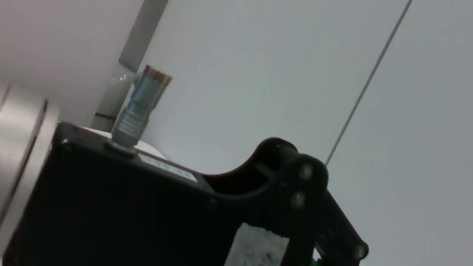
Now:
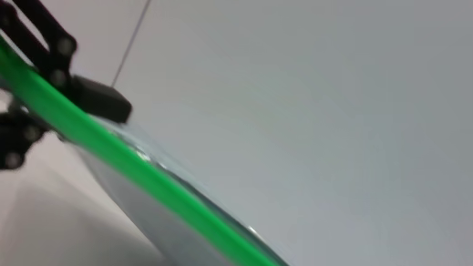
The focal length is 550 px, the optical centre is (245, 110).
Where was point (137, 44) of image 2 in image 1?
hidden
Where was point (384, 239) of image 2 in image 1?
out of view
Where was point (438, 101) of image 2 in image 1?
out of view
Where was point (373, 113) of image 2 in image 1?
out of view
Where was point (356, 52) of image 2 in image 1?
out of view
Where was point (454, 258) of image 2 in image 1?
out of view
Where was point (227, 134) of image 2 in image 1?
out of view
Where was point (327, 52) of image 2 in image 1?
out of view
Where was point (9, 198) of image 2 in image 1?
out of view
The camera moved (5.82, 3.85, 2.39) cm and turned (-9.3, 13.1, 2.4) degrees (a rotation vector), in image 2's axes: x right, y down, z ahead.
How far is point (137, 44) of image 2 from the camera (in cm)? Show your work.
Match in image 1: hidden, so can't triangulate
Depth: about 57.5 cm
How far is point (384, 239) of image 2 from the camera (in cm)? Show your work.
Match in image 1: out of view, so can't triangulate
Depth: about 41.6 cm
